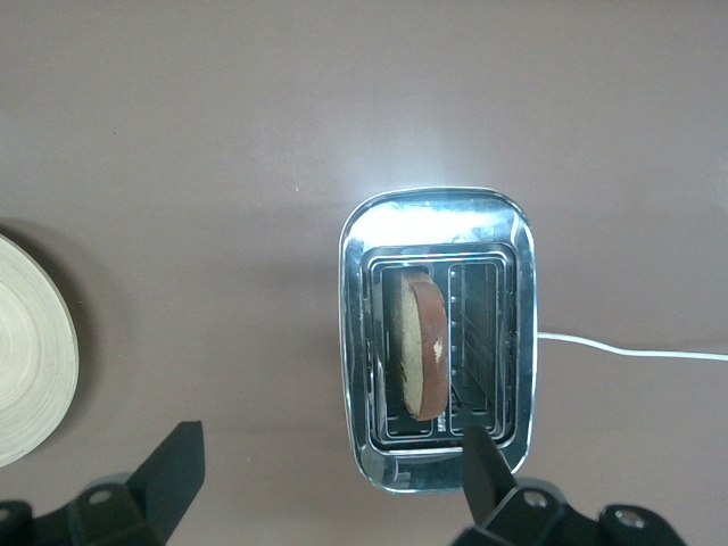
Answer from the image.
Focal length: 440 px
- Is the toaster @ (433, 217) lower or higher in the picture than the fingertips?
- Higher.
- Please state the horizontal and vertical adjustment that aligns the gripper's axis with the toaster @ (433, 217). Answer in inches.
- Right 2.5 inches, up 3.2 inches.
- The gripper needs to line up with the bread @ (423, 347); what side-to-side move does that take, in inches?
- Right 2.0 inches.
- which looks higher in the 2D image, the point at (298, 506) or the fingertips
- The fingertips.
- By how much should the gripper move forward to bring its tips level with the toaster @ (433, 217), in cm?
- Approx. 17.5 centimeters.
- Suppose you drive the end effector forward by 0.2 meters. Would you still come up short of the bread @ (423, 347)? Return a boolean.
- False
